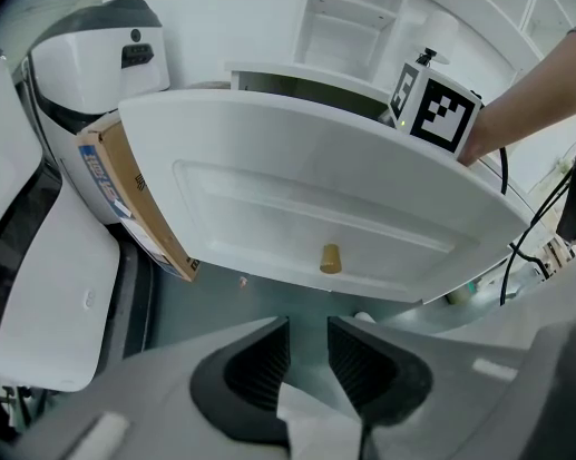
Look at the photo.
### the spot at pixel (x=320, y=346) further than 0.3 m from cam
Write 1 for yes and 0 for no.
1

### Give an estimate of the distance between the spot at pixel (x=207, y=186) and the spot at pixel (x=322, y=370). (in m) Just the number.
0.820

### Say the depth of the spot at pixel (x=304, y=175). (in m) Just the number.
0.101

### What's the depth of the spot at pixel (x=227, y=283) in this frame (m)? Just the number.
0.735

